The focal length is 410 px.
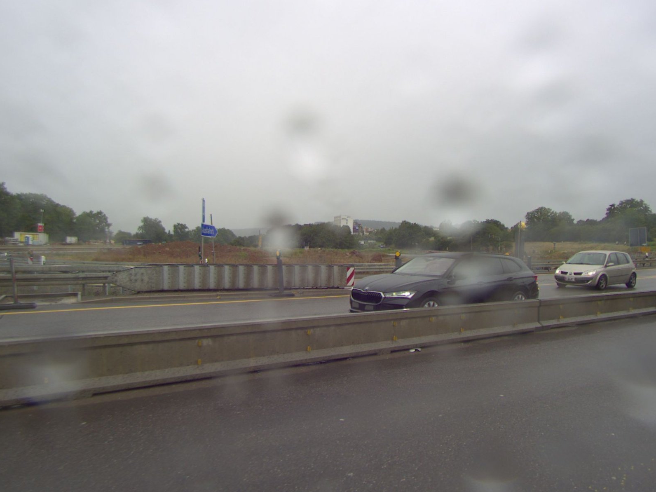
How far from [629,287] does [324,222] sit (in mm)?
9327

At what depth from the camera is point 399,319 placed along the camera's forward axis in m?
6.27

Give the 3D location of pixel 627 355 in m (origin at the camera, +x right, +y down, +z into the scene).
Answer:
(7.10, 2.51, 10.07)

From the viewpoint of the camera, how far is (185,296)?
12.1 meters

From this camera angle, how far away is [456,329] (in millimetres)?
6954

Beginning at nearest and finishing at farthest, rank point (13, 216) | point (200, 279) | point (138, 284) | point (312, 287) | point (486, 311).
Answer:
1. point (486, 311)
2. point (138, 284)
3. point (200, 279)
4. point (312, 287)
5. point (13, 216)

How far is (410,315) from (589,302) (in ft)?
17.9

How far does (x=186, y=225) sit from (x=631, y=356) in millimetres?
14796

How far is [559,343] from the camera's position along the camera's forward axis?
8.66m

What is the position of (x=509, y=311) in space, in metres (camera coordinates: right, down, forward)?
(3.42, 1.19, 7.87)

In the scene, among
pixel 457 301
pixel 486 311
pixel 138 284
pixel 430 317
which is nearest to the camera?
pixel 430 317

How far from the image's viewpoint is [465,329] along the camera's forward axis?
7.07m

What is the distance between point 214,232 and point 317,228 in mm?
4769

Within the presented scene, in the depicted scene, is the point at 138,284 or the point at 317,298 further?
the point at 317,298

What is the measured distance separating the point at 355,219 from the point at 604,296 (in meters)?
8.22

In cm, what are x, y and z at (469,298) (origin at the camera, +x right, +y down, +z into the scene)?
(244, 89, 719)

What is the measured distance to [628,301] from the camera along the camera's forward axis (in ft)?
34.0

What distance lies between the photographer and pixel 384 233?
15.7 metres

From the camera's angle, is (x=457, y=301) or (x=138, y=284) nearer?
(x=457, y=301)

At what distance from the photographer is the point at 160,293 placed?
11.7 m

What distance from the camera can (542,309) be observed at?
8493 millimetres

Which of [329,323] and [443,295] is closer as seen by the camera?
[443,295]

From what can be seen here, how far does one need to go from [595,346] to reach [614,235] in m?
2.41
